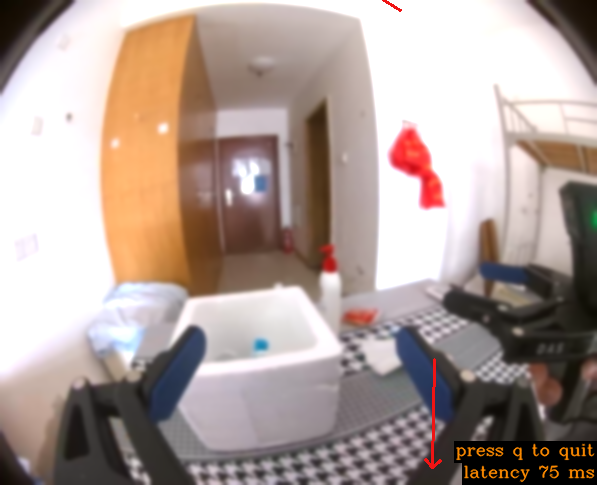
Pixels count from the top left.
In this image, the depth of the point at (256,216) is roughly 3.80 m.
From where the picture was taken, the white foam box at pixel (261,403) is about 0.20 m away.
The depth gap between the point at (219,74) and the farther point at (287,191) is 1.93 m.
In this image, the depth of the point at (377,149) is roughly 1.35 m.
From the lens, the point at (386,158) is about 1.36 m away.
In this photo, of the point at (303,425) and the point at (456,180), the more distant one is the point at (456,180).
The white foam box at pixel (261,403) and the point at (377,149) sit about 1.55 m from each other.
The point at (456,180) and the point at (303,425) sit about 2.09 m from each other.
